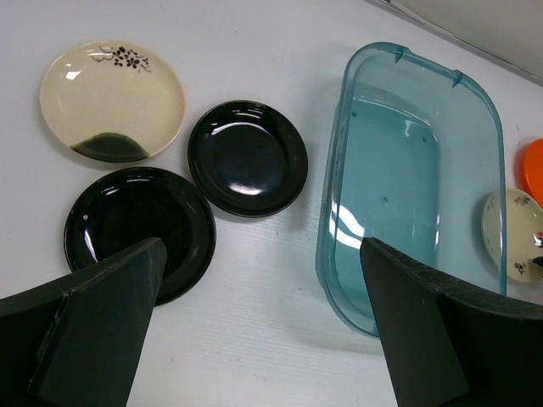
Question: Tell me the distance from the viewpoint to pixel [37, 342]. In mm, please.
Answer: 72

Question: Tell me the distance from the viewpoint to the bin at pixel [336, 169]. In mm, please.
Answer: 361

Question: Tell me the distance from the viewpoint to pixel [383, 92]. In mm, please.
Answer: 491

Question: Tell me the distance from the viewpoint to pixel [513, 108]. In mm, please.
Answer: 603

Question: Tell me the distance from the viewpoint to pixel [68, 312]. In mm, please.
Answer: 82

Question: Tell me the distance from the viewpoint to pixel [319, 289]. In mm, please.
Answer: 412

